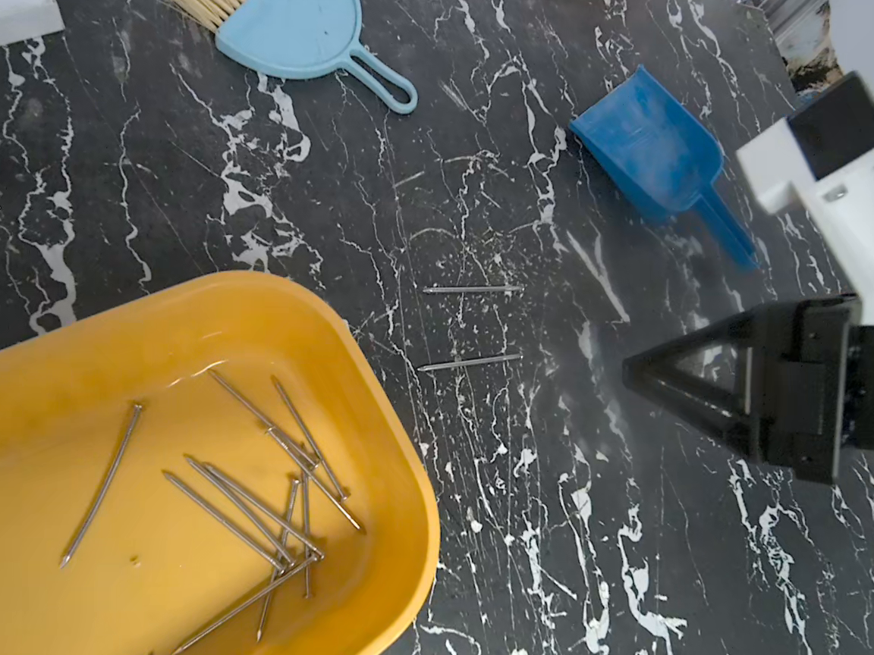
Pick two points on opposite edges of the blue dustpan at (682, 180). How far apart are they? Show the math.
True span ≈ 18.1 cm
Endpoints: (607, 95), (756, 265)
Span in pixels = √((756 − 607)² + (265 − 95)²) = 226 px
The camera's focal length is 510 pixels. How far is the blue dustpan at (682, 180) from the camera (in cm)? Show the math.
Depth = focal length × true span ÷ span in pixels = 510 × 18.1 ÷ 226 = 40.8 cm
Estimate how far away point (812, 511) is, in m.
0.404
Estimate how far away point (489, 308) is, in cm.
34.0
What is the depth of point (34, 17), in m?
0.270
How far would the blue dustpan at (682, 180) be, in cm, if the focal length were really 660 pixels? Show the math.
Depth = focal length × true span ÷ span in pixels = 660 × 18.1 ÷ 226 = 52.9 cm
